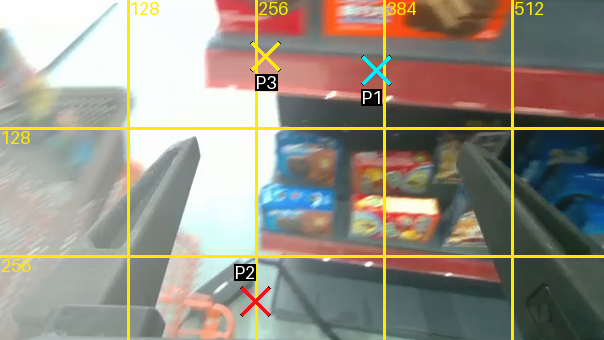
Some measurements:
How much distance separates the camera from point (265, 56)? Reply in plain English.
It's about 335 millimetres away.
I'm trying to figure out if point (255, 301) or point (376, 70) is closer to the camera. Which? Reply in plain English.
Point (376, 70) is in front.
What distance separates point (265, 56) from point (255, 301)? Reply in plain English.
roughly 873 millimetres
